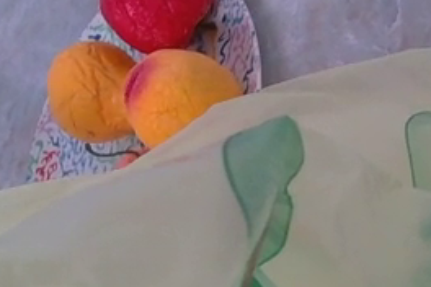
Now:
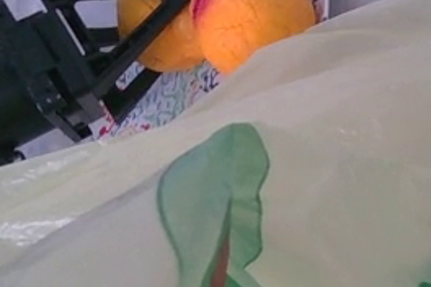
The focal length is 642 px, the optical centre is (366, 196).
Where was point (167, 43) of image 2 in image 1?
[99, 114]
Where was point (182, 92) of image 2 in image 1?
[118, 157]
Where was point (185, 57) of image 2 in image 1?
[118, 129]
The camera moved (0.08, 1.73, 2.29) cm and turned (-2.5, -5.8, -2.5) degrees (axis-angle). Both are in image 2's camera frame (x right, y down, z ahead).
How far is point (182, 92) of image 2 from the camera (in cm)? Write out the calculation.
Match in image 1: (118, 157)
Lens distortion: small
Corrected for the turn = (118, 157) rotated by (2.5, 5.8, 2.5) degrees = (192, 121)
Disparity in y = 121 − 92 = 29 px
Pixels from centre = 121 − 196 = -75 px
Depth = (focal length × move down − pixels from centre × move ahead) / disparity = (642 × 1.73 − (-75) × 2.29) / 29 = (1110.66 − (-171.75)) / 29 = 1282.41 / 29 = 44.2 cm
